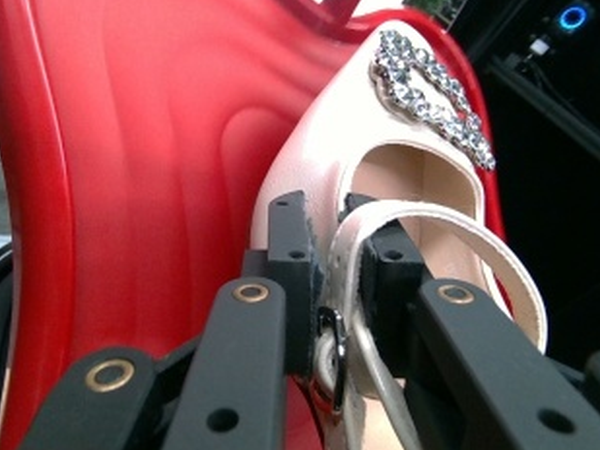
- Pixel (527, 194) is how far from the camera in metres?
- Around 1.222 m.
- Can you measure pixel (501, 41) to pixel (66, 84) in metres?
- Roughly 1.361 m.
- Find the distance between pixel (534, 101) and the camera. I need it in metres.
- It's about 1.178 m away.
